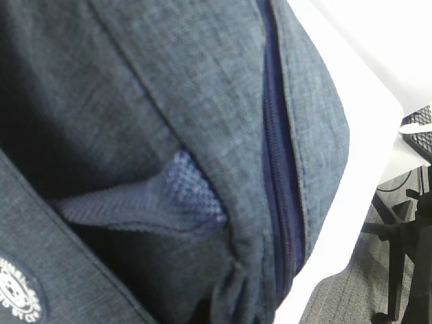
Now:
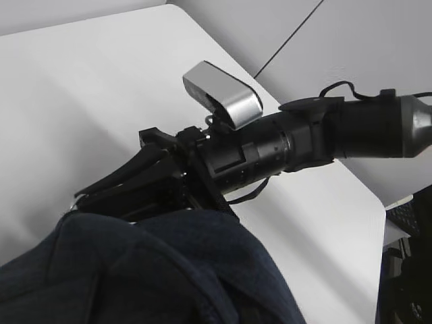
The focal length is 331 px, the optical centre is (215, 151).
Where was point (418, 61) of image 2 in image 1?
out of view
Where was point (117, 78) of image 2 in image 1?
out of view
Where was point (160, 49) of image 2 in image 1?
out of view
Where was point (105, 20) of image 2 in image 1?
out of view
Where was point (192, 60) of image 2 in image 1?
out of view
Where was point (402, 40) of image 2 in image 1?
out of view
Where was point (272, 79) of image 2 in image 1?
out of view
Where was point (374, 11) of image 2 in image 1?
out of view
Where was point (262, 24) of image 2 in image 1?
out of view
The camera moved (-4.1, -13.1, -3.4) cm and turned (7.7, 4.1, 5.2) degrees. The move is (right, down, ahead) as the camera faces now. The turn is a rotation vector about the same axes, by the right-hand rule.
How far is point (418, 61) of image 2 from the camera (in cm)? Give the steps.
Match in image 1: out of view, so can't triangulate
Estimated depth ≈ 60.2 cm
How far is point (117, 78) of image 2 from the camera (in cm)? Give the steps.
Match in image 1: out of view, so can't triangulate
Estimated depth ≈ 54.7 cm
